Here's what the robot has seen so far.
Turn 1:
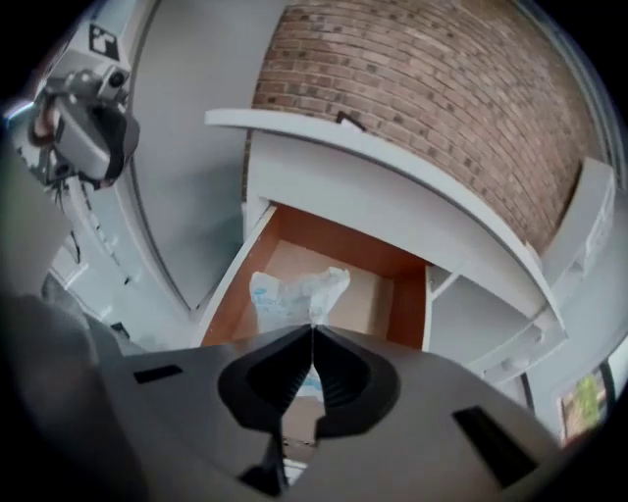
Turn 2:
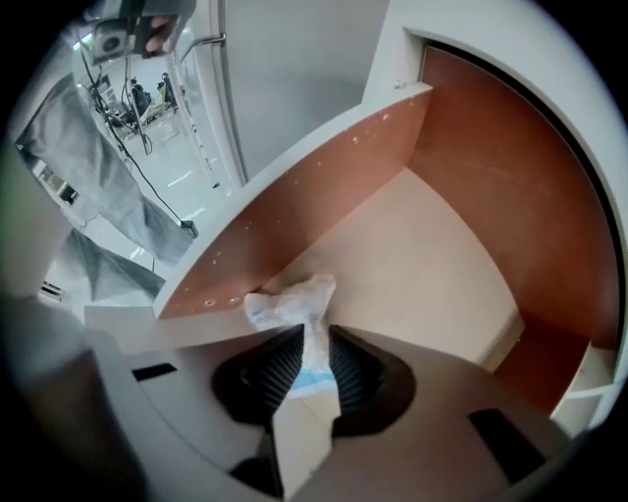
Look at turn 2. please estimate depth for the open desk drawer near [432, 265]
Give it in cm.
12.7

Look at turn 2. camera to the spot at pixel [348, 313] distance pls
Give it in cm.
14.0

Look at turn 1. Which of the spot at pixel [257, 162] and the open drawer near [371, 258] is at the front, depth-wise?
spot at pixel [257, 162]

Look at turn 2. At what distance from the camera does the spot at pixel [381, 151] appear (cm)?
9.7

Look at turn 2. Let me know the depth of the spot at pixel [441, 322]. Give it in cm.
11.5

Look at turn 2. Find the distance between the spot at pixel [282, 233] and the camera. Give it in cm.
10.9

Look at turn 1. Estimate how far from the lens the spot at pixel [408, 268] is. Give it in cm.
26.9

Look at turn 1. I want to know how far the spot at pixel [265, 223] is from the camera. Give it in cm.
21.5

